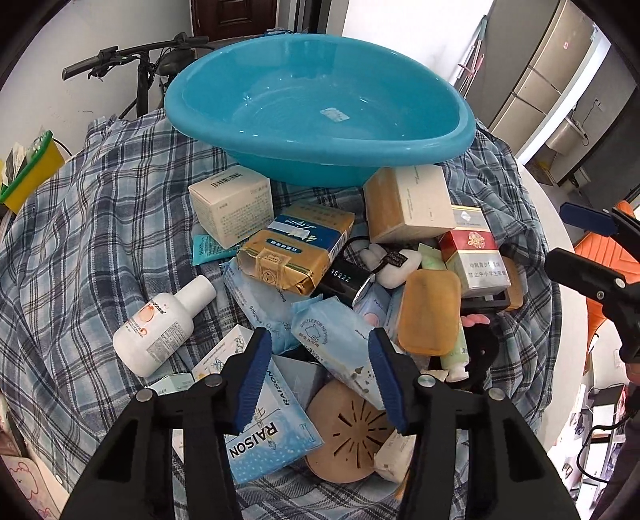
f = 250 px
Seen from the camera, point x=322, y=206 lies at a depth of 20.1 cm.
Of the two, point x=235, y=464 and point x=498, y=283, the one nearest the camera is point x=235, y=464.
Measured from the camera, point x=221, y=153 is 25.6 cm away.
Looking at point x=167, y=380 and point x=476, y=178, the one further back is point x=476, y=178.
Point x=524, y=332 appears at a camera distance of 19.0 cm.
